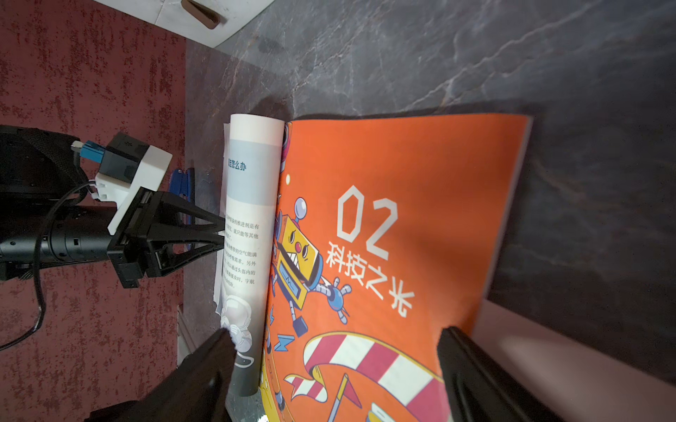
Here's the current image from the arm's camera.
Prompt: Left or right of the claw is the pale pink sticky note at pixel x=548, y=350?
Response: right

Prompt: Let me know the depth of the pale pink sticky note at pixel x=548, y=350.
Response: 8.8 centimeters

